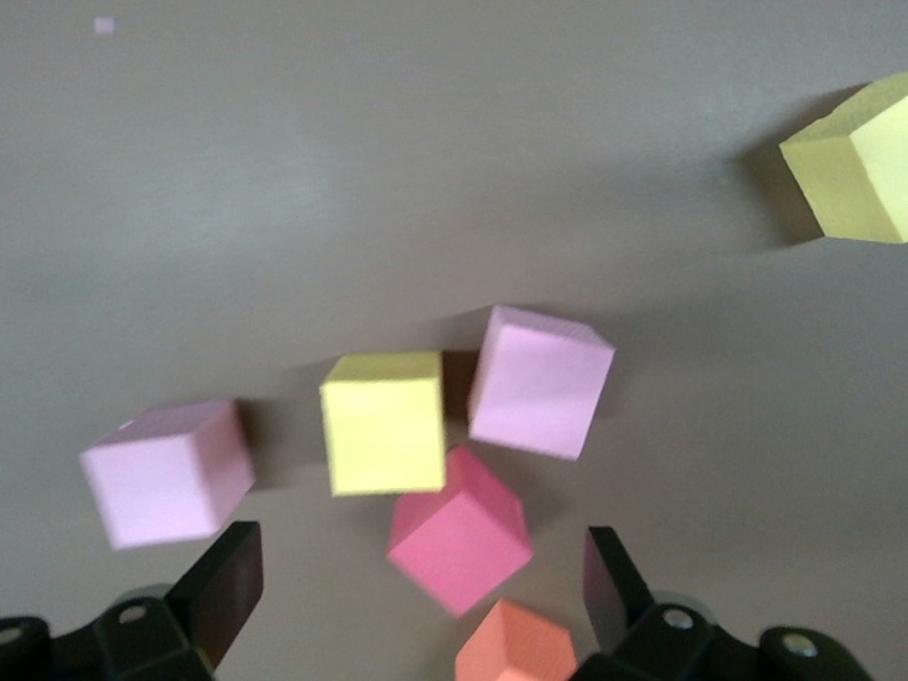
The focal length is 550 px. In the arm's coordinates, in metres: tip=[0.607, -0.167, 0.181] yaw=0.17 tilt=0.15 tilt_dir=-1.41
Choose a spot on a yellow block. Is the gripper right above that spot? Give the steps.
Yellow block: pixel (379, 397)
Where the gripper would land: (438, 408)
Gap right in the picture ≈ -0.030 m
Gap up in the picture ≈ 0.006 m
Picture right, in the arm's axes = (cos(yaw), sin(yaw)) = (cos(0.17), sin(0.17)) = (0.986, 0.169)
Picture up, in the arm's axes = (-sin(yaw), cos(yaw)) = (-0.169, 0.986)
Move = gap right * picture right + gap up * picture up = -0.030 * (0.986, 0.169) + 0.006 * (-0.169, 0.986) = (-0.031, 0.001) m
New position = tip + move = (0.607, -0.167) + (-0.031, 0.001) = (0.576, -0.166) m
Distance to move = sqrt((-0.031)^2 + 0.001^2) = 0.031 m
Lined up (within 0.02 m)? 0.031 >= 0.02, so no
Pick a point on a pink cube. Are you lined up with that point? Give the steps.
Pink cube: pixel (458, 538)
Where the gripper would land: (438, 408)
Gap right in the picture ≈ 0.010 m
Gap up in the picture ≈ -0.079 m
Picture right, in the arm's axes = (cos(yaw), sin(yaw)) = (cos(0.17), sin(0.17)) = (0.986, 0.169)
Picture up, in the arm's axes = (-sin(yaw), cos(yaw)) = (-0.169, 0.986)
Move = gap right * picture right + gap up * picture up = 0.010 * (0.986, 0.169) + (-0.079) * (-0.169, 0.986) = (0.023, -0.076) m
New position = tip + move = (0.607, -0.167) + (0.023, -0.076) = (0.630, -0.243) m
Distance to move = sqrt(0.023^2 + (-0.076)^2) = 0.079 m
Lined up (within 0.02 m)? 0.079 >= 0.02, so no
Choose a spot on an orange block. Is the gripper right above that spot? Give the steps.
Orange block: pixel (515, 646)
Where the gripper would land: (438, 408)
Gap right in the picture ≈ 0.045 m
Gap up in the picture ≈ -0.176 m
Picture right, in the arm's axes = (cos(yaw), sin(yaw)) = (cos(0.17), sin(0.17)) = (0.986, 0.169)
Picture up, in the arm's axes = (-sin(yaw), cos(yaw)) = (-0.169, 0.986)
Move = gap right * picture right + gap up * picture up = 0.045 * (0.986, 0.169) + (-0.176) * (-0.169, 0.986) = (0.074, -0.166) m
New position = tip + move = (0.607, -0.167) + (0.074, -0.166) = (0.681, -0.333) m
Distance to move = sqrt(0.074^2 + (-0.166)^2) = 0.182 m
Lined up (within 0.02 m)? 0.182 >= 0.02, so no
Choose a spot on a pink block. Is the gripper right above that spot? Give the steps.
Pink block: pixel (168, 475)
Where the gripper would land: (438, 408)
Gap right in the picture ≈ -0.151 m
Gap up in the picture ≈ -0.038 m
Picture right, in the arm's axes = (cos(yaw), sin(yaw)) = (cos(0.17), sin(0.17)) = (0.986, 0.169)
Picture up, in the arm's axes = (-sin(yaw), cos(yaw)) = (-0.169, 0.986)
Move = gap right * picture right + gap up * picture up = -0.151 * (0.986, 0.169) + (-0.038) * (-0.169, 0.986) = (-0.142, -0.063) m
New position = tip + move = (0.607, -0.167) + (-0.142, -0.063) = (0.465, -0.230) m
Distance to move = sqrt((-0.142)^2 + (-0.063)^2) = 0.155 m
Lined up (within 0.02 m)? 0.155 >= 0.02, so no
